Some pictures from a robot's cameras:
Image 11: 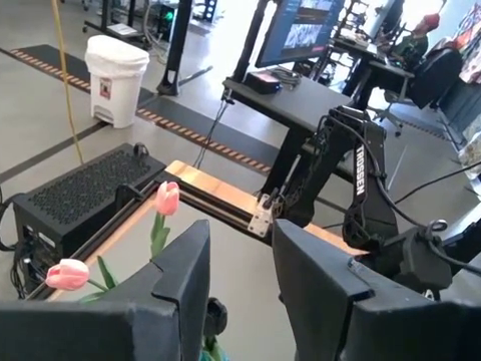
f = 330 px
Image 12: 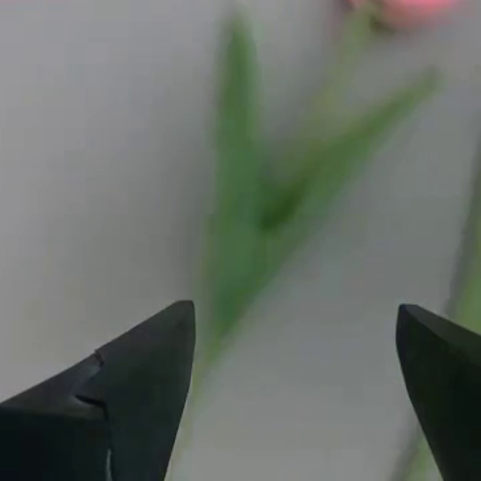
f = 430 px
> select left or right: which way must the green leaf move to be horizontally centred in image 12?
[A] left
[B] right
[A] left
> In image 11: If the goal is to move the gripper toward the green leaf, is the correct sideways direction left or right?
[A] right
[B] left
[B] left
